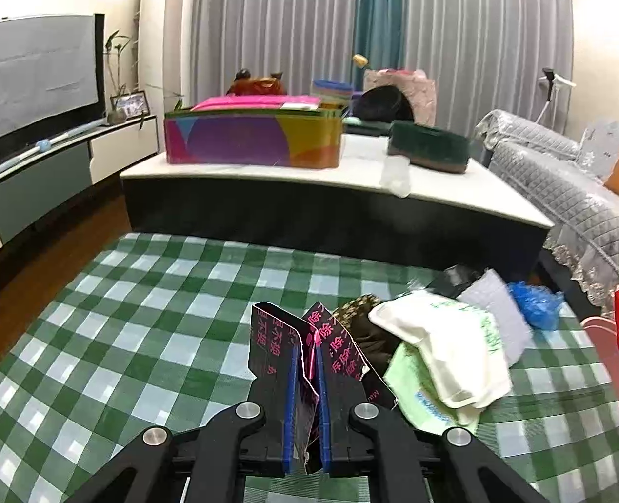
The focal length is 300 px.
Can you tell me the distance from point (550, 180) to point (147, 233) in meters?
1.310

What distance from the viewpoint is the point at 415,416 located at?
0.166 metres

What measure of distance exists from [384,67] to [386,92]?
1.378 meters

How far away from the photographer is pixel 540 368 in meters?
0.225

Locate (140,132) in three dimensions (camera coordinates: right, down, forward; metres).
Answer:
(-0.947, -0.695, 1.416)

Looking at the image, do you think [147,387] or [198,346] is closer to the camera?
[147,387]

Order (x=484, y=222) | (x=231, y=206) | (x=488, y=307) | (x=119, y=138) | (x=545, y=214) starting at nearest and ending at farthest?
(x=488, y=307)
(x=484, y=222)
(x=231, y=206)
(x=545, y=214)
(x=119, y=138)

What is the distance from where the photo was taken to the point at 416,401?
0.175 metres

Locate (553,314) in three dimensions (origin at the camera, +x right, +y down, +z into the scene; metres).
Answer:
(0.284, 0.066, 0.258)

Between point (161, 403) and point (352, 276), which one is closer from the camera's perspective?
point (161, 403)

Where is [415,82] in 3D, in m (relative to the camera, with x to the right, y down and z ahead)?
(0.301, -0.489, 0.725)

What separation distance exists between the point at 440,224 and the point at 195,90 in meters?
2.283

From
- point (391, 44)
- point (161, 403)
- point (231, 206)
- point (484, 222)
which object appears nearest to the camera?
point (161, 403)

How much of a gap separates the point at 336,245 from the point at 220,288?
14.6 cm

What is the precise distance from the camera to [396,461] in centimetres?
5.0

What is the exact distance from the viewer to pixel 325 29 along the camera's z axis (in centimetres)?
166.9

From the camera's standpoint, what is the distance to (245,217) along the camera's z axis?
36.6 cm

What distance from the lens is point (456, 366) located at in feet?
0.577

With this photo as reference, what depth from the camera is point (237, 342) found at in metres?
0.254

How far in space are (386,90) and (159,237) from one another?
25.06 inches

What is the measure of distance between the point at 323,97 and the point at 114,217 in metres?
1.142

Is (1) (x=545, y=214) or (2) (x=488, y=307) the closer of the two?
(2) (x=488, y=307)

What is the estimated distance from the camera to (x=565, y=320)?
0.288m
